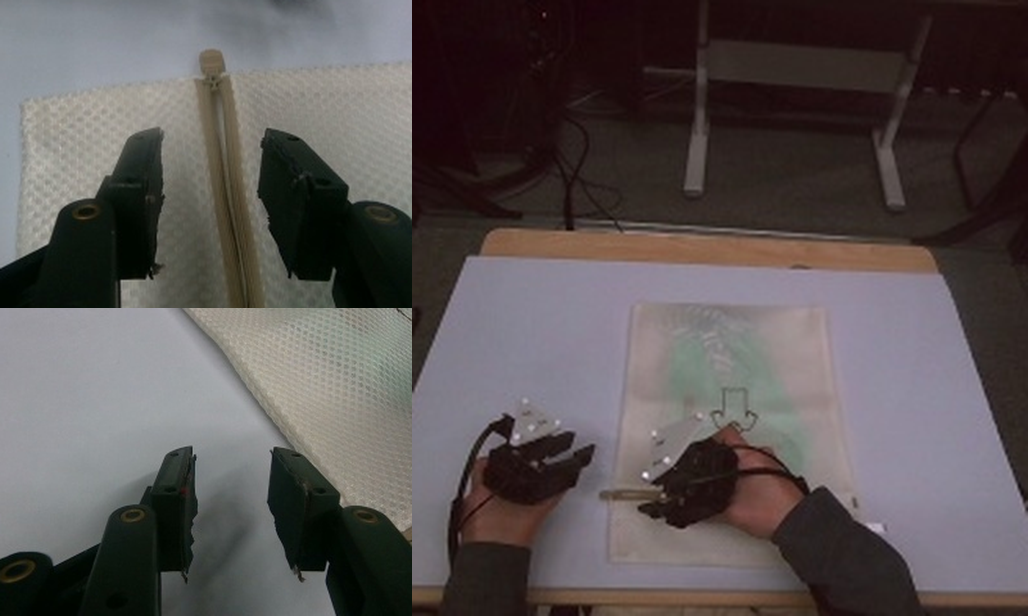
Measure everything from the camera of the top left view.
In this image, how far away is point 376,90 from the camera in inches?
6.03

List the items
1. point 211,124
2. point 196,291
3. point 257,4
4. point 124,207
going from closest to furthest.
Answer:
point 124,207
point 196,291
point 211,124
point 257,4

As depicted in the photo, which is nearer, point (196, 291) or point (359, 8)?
point (196, 291)

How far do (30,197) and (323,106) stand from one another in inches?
4.96

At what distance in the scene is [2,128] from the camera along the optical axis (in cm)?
13.8

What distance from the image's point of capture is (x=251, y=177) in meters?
0.13

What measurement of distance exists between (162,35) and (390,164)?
0.11m

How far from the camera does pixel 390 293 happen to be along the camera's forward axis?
0.05 metres

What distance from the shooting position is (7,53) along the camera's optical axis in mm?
149

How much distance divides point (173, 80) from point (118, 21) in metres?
0.04

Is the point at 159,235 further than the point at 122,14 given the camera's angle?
No

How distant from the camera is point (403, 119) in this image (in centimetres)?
15.0

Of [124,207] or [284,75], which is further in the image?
[284,75]

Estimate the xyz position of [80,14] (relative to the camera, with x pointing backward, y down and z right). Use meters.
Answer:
(-0.159, -0.068, -0.061)

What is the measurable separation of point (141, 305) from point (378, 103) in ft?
0.41

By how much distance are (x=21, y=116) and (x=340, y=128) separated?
0.13 meters

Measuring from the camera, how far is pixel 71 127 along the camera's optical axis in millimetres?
136

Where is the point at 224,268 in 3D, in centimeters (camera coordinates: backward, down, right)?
(-12.5, 4.1, 0.7)

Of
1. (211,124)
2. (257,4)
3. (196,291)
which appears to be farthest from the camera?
(257,4)

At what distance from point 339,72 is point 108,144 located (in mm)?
106

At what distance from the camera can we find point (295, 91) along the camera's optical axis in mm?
150

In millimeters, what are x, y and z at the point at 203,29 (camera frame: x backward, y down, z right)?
(-163, -61, -2)

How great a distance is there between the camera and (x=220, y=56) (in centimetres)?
15.7
